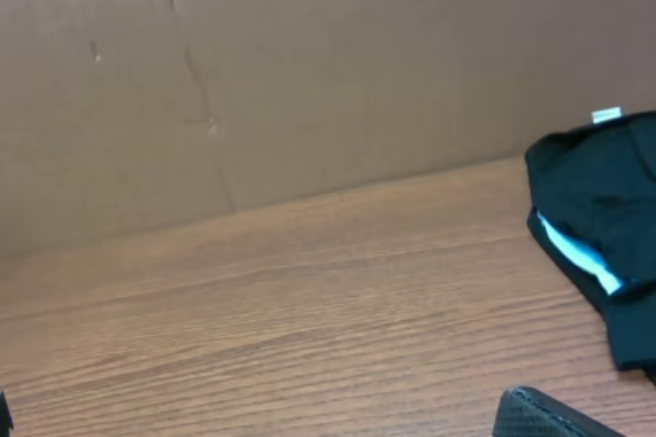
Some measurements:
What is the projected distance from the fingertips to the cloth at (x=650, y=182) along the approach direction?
It's 30.6 cm.
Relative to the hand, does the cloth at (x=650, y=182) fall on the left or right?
The cloth at (x=650, y=182)? right.
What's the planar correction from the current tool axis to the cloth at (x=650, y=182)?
Move 30.6 cm right and 6.6 cm down.
